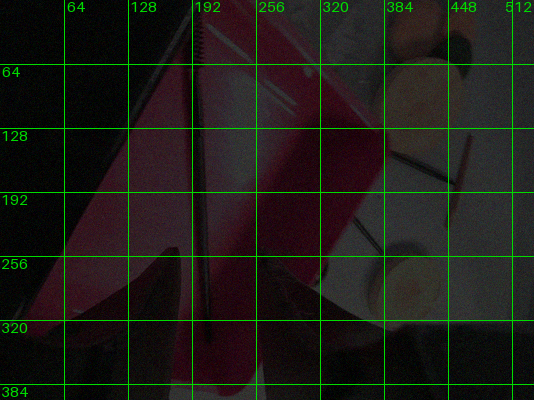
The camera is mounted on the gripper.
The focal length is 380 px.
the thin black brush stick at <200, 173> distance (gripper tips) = 2.3 inches
